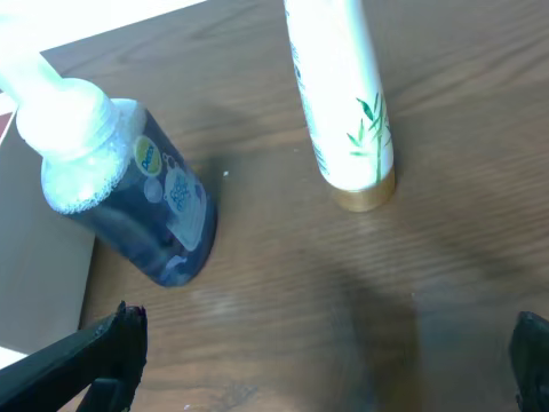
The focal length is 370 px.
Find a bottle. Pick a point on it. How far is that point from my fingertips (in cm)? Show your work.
Where the fingertips would meet: pixel (326, 340), depth ≈ 9.5 cm
Bottle: pixel (336, 73), depth ≈ 17.2 cm
Ahead = object depth - fingertip depth = 17.2 - 9.5 = 7.7 cm
Right of the fingertips ≈ 0.5 cm
Down from the fingertips ≈ -9.5 cm
Distance = √(ahead² + right² + down²) = √(7.7² + 0.5² + (-9.5)²) = 12.2 cm
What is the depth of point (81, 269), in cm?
26.6
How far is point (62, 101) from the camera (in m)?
0.172
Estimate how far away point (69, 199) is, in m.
0.180
